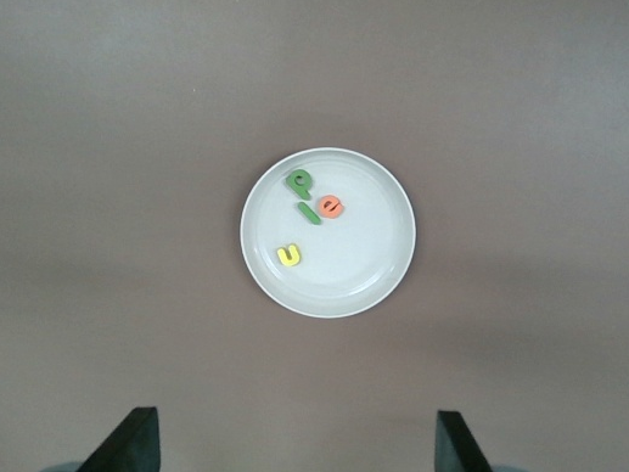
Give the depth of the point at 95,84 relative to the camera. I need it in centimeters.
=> 53.1 cm
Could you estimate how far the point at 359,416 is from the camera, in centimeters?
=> 61.2 cm
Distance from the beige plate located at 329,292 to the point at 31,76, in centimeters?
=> 41.2 cm
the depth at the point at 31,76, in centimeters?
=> 53.2 cm
